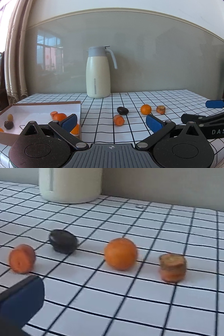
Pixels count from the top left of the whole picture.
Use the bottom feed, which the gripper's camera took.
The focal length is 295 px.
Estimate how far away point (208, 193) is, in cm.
61.4
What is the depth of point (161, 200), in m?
0.64
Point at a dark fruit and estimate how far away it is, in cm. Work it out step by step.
Location: (63, 241)
Endpoints: (49, 234), (77, 248)
Size in pixels = √((77 − 49)² + (248 − 234)²) = 31 px
Real size ≈ 4.1 cm
Depth = focal length × real size / size in pixels = 295 × 4.1 / 31 = 39.0 cm
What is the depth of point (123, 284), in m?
0.31
